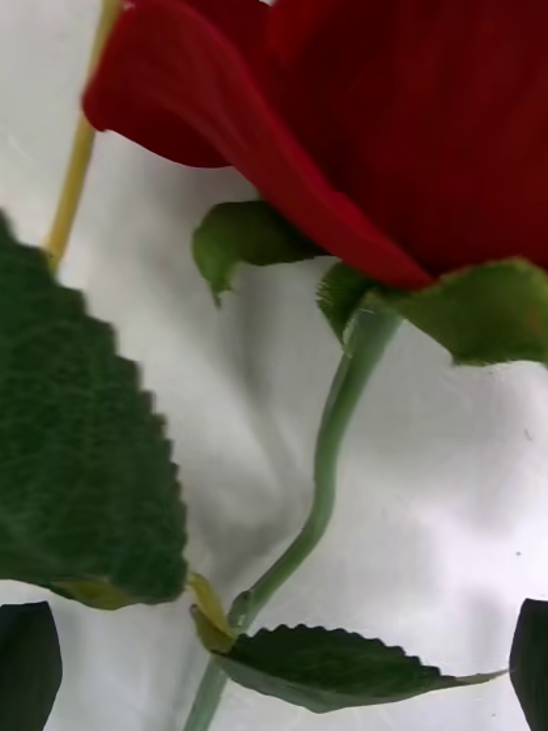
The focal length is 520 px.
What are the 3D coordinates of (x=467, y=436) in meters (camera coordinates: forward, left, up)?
(0.112, -0.042, -0.015)

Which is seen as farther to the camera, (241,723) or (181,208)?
(241,723)

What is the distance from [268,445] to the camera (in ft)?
0.361

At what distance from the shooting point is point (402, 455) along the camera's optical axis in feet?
0.368

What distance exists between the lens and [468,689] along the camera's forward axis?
125 millimetres

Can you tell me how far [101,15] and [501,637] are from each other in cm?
15.8

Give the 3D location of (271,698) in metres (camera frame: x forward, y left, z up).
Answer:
(0.123, 0.001, -0.080)

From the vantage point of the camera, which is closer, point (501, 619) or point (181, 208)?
point (181, 208)

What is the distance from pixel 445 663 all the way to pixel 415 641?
10mm

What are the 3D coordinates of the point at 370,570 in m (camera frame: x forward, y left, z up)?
(0.117, -0.022, -0.047)

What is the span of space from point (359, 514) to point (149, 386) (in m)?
0.054

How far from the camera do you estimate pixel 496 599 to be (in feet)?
0.396

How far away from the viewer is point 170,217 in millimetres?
100

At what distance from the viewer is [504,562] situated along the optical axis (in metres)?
0.119

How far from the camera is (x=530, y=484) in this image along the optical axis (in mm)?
115

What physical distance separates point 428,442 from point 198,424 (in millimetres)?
50

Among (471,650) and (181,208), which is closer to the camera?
(181,208)

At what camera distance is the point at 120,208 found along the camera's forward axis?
0.099 meters

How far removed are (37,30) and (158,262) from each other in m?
0.046

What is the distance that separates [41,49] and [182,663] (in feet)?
0.433

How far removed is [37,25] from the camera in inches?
3.62
